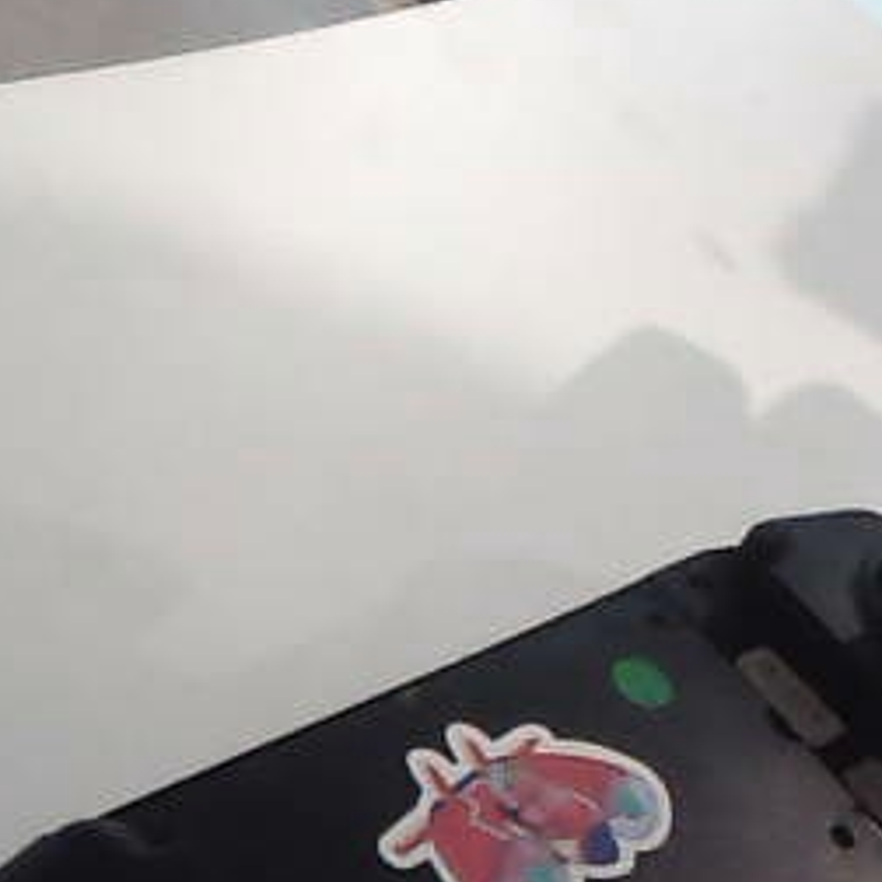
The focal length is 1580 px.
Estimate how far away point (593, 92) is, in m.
0.452
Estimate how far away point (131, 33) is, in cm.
168.9
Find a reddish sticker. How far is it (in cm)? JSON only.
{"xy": [519, 813], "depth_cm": 24.0}
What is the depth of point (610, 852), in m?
0.241
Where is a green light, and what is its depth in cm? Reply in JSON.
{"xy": [638, 673], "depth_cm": 26.8}
